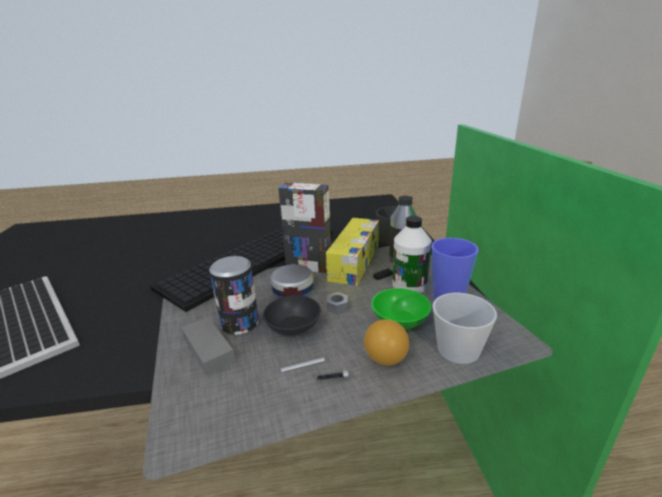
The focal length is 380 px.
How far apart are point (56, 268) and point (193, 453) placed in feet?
2.233

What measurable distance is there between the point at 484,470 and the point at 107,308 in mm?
1262

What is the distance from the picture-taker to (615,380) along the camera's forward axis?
70.5cm

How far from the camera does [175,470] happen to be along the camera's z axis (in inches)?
17.00

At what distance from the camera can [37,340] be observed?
24.64 inches

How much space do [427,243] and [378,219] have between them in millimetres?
237

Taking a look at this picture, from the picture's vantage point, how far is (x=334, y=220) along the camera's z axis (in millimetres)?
1095

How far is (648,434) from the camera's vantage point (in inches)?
54.97

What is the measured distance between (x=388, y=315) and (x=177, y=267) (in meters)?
0.503

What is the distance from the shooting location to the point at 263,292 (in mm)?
761

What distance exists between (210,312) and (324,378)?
0.280 meters

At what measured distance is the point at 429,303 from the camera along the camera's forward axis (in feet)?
2.121

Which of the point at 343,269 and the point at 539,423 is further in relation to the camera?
the point at 539,423

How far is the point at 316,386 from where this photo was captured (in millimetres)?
536

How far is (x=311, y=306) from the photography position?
675mm

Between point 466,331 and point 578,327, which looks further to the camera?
point 578,327

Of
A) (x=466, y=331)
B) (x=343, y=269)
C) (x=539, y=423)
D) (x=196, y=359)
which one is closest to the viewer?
(x=466, y=331)

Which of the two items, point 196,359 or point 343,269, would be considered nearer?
point 196,359

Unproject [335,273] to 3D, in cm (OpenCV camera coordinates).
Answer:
(0.9, 5.2, 77.6)

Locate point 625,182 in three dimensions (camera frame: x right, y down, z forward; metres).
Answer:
(0.504, -0.113, 0.647)

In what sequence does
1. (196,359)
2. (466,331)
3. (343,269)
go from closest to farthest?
(466,331) → (196,359) → (343,269)

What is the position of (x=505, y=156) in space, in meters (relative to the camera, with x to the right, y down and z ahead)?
(0.456, -0.241, 0.987)

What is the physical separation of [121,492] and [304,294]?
3.679 ft
